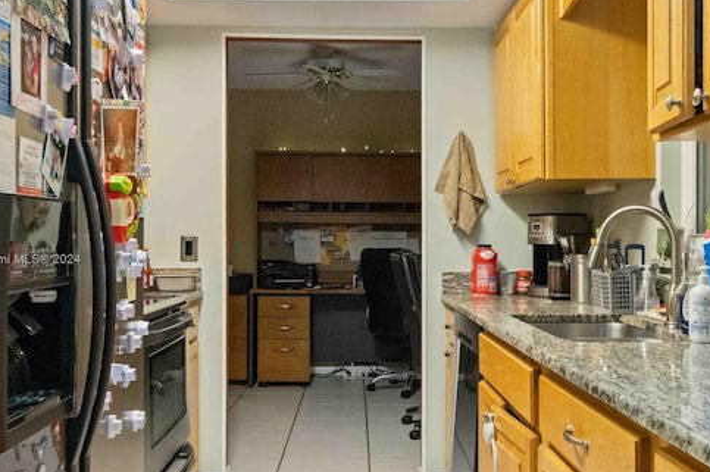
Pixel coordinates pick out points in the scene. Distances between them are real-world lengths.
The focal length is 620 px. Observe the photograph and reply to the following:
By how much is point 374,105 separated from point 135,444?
4575 millimetres

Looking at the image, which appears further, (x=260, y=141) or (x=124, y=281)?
(x=260, y=141)

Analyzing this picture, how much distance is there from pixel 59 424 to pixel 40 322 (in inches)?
7.8

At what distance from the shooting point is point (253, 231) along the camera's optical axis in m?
5.71

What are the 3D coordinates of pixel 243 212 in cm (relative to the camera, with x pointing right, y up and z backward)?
(-102, 21, -572)

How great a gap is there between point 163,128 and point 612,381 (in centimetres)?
251

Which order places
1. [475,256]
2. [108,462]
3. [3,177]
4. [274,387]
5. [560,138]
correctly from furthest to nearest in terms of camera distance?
1. [274,387]
2. [475,256]
3. [560,138]
4. [108,462]
5. [3,177]

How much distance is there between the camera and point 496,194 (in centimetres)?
308

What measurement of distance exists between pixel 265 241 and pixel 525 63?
3671 millimetres

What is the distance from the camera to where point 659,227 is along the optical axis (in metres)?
2.29

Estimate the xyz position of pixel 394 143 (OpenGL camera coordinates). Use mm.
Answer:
(376, 872, -5913)

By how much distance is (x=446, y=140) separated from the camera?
3062mm

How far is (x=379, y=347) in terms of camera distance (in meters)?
4.62

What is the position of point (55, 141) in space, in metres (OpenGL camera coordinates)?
(-0.56, 0.18, -1.18)

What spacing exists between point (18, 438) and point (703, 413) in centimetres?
105

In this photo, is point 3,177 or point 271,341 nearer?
point 3,177

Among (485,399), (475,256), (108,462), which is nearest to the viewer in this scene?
(108,462)

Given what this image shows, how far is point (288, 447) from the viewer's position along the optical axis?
11.4 feet

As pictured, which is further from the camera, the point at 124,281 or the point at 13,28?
the point at 124,281

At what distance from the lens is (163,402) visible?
7.13 feet

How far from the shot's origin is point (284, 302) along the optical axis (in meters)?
5.13

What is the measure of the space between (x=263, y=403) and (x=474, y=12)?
299cm

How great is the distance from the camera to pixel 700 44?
1376 millimetres
